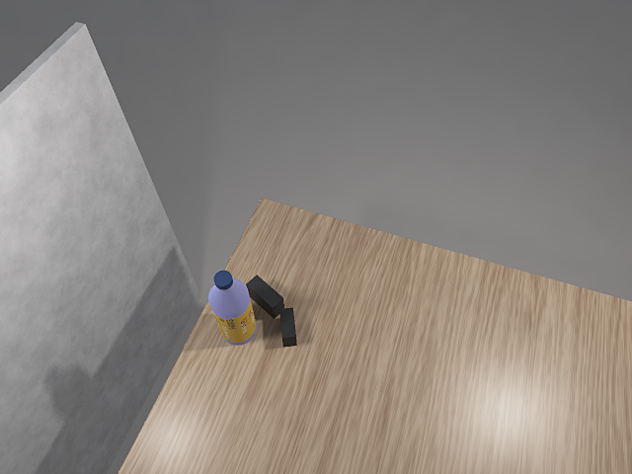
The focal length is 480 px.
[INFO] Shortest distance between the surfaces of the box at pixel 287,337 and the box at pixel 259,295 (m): 0.009 m
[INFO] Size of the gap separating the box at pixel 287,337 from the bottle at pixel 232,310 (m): 0.050 m
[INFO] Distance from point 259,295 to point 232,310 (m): 0.127 m
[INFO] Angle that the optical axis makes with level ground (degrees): 56 degrees
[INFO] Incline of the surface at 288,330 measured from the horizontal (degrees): 0 degrees
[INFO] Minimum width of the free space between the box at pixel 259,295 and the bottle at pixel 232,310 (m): 0.027 m
